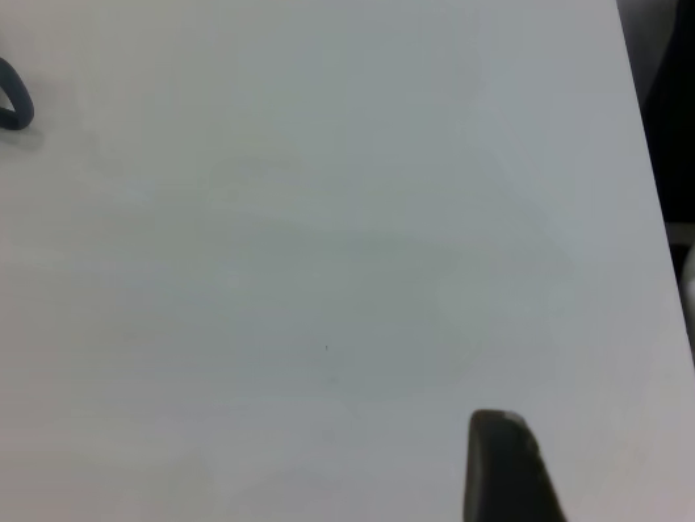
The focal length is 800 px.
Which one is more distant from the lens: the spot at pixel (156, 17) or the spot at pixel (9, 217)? the spot at pixel (156, 17)
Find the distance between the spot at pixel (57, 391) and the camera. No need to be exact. 48 cm
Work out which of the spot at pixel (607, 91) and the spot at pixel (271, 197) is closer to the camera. the spot at pixel (271, 197)
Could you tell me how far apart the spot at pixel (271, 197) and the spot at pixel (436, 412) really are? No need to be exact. 19 cm
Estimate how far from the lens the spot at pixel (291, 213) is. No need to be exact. 57 cm
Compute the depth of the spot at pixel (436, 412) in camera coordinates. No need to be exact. 50 cm
